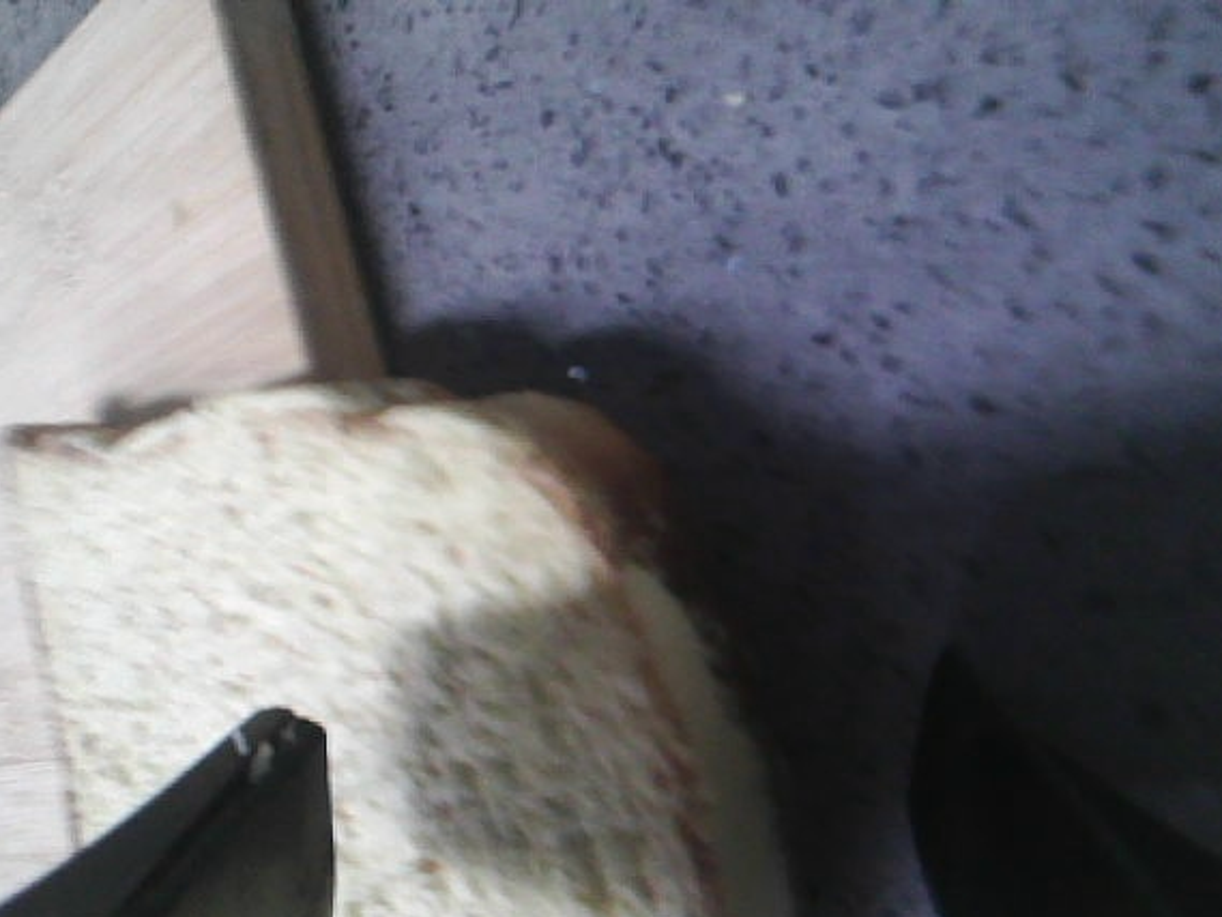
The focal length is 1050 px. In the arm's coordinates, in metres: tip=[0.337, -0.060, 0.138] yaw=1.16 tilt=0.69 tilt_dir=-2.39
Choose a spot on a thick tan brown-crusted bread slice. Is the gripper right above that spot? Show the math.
Thick tan brown-crusted bread slice: at (402, 563)
Where the gripper would land: (624, 779)
Offset right in the image: about -0.033 m
Offset up in the image: about 0.021 m
Image right, in the arm's axes = (cos(yaw), sin(yaw)) = (cos(1.16), sin(1.16)) = (0.399, 0.917)
Image up, in the arm's axes = (-sin(yaw), cos(yaw)) = (-0.917, 0.399)
Move = offset right * image right + offset up * image up = -0.033 * (0.399, 0.917) + 0.021 * (-0.917, 0.399) = (-0.032, -0.022) m
Target = tip + move = (0.337, -0.060) + (-0.032, -0.022) = (0.305, -0.082) m
Length of the move = sqrt((-0.032)^2 + (-0.022)^2) = 0.039 m
Lined up (within 0.02 m)? 0.039 >= 0.02, so no
